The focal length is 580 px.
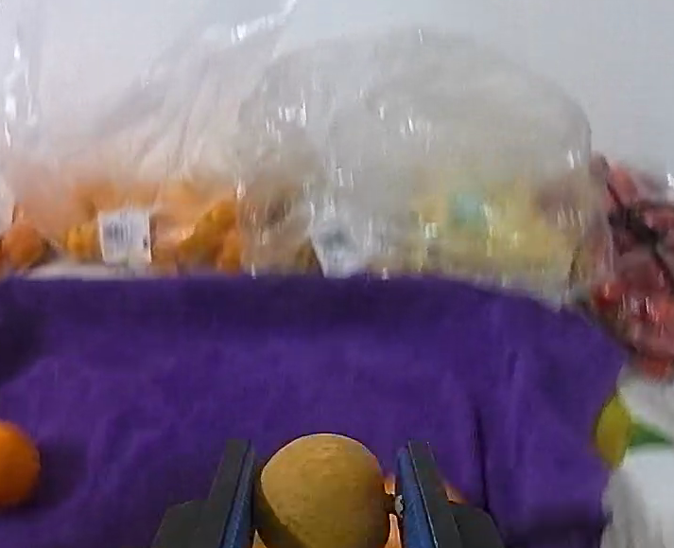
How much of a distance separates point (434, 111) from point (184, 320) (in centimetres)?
20.3

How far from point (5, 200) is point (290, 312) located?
0.194 m

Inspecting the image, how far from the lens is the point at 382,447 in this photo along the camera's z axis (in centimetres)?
26.1

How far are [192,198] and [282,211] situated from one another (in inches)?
3.20

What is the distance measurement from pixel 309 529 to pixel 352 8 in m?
0.406

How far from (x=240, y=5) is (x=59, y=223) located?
0.784ft

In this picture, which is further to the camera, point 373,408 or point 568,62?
point 568,62

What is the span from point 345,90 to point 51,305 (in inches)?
10.03

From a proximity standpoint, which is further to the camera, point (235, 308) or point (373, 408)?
point (235, 308)

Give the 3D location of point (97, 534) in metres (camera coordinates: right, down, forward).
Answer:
(-0.108, 0.115, 0.227)

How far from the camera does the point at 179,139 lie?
0.339m

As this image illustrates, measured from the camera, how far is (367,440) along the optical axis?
0.265 metres

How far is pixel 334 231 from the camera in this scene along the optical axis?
1.168 ft

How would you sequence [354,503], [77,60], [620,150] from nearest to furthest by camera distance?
[354,503], [77,60], [620,150]

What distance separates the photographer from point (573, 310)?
29.7 centimetres

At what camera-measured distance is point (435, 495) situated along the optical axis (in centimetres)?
9.5

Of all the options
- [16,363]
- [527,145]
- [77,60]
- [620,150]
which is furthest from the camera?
[620,150]

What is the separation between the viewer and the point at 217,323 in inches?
13.22

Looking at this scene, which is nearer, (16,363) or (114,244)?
(16,363)

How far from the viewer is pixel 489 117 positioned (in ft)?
0.705

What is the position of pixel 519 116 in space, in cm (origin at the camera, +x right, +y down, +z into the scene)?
(7.3, -6.3, 22.0)

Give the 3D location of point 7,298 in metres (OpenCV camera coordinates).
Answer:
(-0.218, 0.014, 0.342)

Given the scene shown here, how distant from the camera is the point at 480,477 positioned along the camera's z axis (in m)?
0.234
